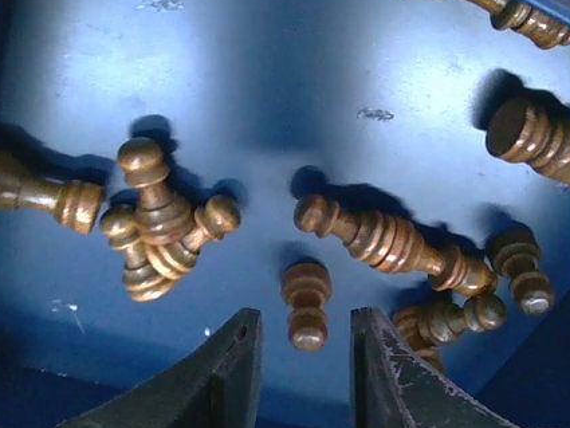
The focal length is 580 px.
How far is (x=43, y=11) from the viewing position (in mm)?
139

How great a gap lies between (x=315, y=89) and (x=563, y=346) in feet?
0.39

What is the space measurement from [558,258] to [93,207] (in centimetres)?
14.3

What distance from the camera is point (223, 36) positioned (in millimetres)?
142

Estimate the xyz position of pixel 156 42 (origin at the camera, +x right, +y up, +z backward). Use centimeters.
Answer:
(-3.0, 4.1, -14.3)

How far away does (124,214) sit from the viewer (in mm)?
163

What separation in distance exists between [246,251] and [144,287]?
3.2 centimetres

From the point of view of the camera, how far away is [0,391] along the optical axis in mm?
198

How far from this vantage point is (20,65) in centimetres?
14.6

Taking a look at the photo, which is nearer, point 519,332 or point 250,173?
point 250,173

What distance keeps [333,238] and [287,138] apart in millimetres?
37

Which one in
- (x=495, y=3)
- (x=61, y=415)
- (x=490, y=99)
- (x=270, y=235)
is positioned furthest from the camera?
(x=61, y=415)

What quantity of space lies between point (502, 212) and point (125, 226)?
4.34 inches

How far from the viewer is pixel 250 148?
16.0 cm

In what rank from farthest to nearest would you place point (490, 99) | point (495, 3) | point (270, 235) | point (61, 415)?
point (61, 415) > point (270, 235) > point (490, 99) > point (495, 3)

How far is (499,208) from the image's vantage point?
0.560ft

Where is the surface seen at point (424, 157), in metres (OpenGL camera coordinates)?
(0.040, 0.016, -0.160)

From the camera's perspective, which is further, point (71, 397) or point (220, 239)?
point (71, 397)

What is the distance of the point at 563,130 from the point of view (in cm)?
14.2

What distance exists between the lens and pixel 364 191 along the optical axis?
167mm

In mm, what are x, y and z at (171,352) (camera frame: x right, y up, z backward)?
(-39, -48, -205)
